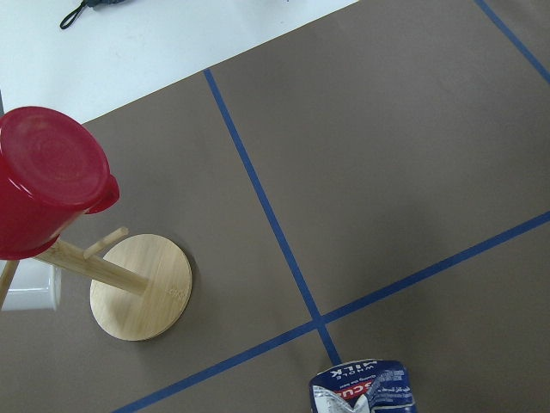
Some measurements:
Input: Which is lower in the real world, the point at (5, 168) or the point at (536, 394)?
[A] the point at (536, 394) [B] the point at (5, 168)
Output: A
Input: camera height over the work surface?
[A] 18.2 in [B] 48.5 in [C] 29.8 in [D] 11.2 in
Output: A
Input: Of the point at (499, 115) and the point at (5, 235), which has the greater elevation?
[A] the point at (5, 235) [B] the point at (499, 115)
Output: A
